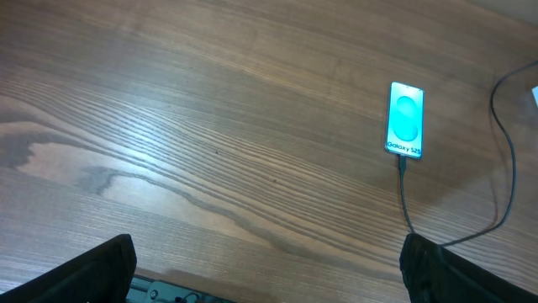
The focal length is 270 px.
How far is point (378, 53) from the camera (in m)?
0.547
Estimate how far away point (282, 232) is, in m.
0.421
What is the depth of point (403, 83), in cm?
53.4
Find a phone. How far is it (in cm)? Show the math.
Location: (406, 99)
Edge pixels: (388, 118), (422, 121)
Size in pixels = √((422 − 388)² + (121 − 118)²) = 34 px
True size ≈ 6.7 cm
Depth = focal length × true size / size in pixels = 270 × 6.7 / 34 = 53.2 cm
